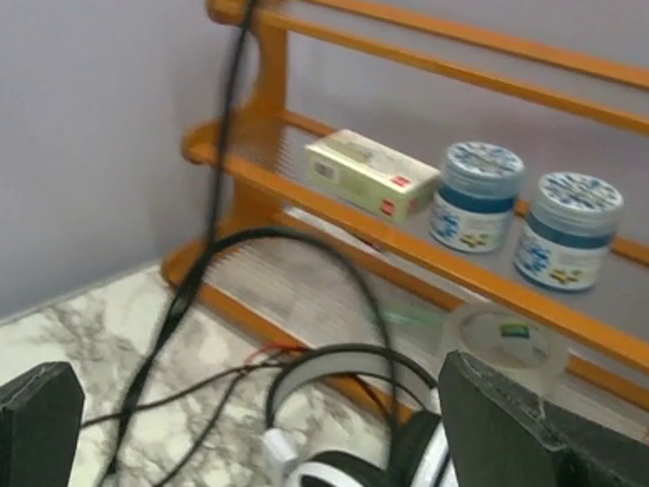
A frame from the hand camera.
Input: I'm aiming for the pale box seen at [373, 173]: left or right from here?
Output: Right
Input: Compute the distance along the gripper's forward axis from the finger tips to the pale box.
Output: ~35.7 cm
